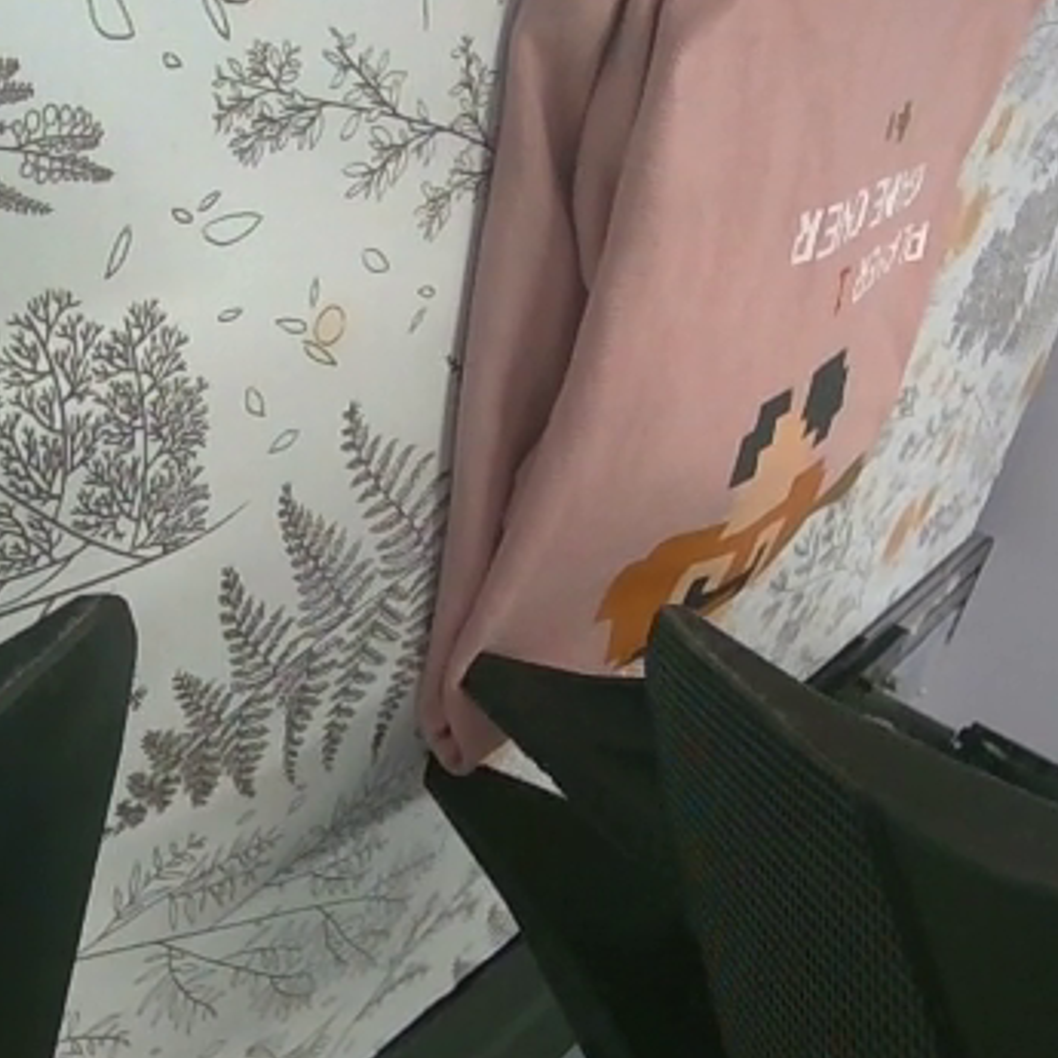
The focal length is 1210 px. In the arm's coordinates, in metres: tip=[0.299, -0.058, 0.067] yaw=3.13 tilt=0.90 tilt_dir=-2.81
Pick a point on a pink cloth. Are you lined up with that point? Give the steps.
Pink cloth: pixel (777, 10)
Where the gripper would land if lowered vertically: (99, 464)
Error right in the picture ~ 0.143 m
Error up in the picture ~ 0.044 m
Picture right, in the arm's axes = (cos(yaw), sin(yaw)) = (cos(3.13), sin(3.13)) = (-1.000, 0.012)
Picture up, in the arm's axes = (-sin(yaw), cos(yaw)) = (-0.012, -1.000)
Move = error right * picture right + error up * picture up = 0.143 * (-1.000, 0.012) + 0.044 * (-0.012, -1.000) = (-0.144, -0.042) m
New position = tip + move = (0.299, -0.058) + (-0.144, -0.042) = (0.155, -0.100) m
Length of the move = sqrt((-0.144)**2 + (-0.042)**2) = 0.150 m
Lined up (within 0.02 m)? 0.150 >= 0.02, so no
